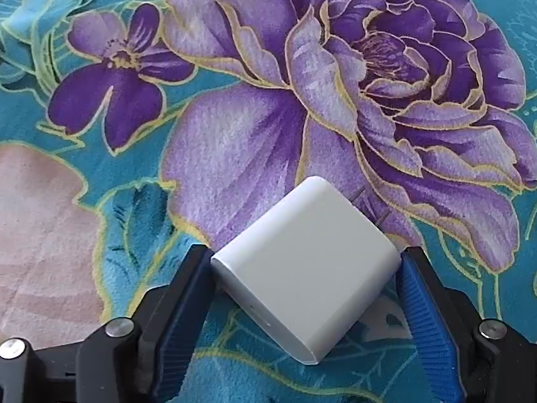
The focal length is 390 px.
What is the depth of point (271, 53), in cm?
16.9
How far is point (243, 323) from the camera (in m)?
0.113
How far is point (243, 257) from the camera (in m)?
0.101
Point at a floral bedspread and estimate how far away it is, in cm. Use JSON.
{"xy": [170, 41], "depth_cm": 16.3}
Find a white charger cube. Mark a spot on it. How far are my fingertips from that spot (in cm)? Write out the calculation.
Where the fingertips would meet: at (301, 252), depth ≈ 13.1 cm
White charger cube: at (310, 265), depth ≈ 10.2 cm
Ahead = object depth − fingertip depth = 10.2 − 13.1 = -2.9 cm
Right of the fingertips ≈ 0.3 cm
Down from the fingertips ≈ -0.4 cm
Straight-line distance = √(ahead² + right² + down²) = √((-2.9)² + 0.3² + (-0.4)²) = 2.9 cm
